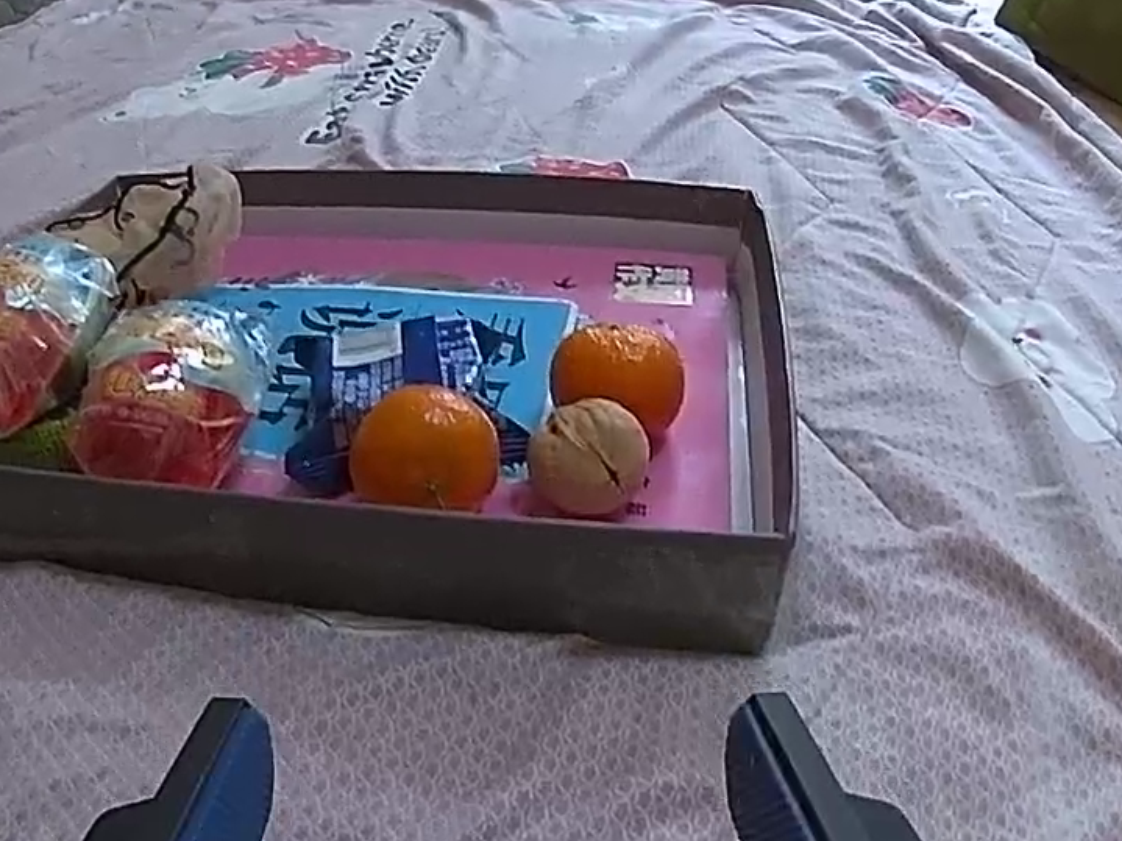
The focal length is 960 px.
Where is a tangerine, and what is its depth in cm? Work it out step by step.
Pixel: (423, 450)
Endpoints: (352, 441), (498, 450)
Apparent size = √((498 - 352)² + (450 - 441)²) = 146 px
Physical size ≈ 3.9 cm
Depth = focal length × physical size / apparent size = 960 × 3.9 / 146 = 25.6 cm
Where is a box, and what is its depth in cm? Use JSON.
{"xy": [701, 584], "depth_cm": 22.2}
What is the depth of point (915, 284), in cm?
37.7
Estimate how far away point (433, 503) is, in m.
0.243
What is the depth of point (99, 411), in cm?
24.5
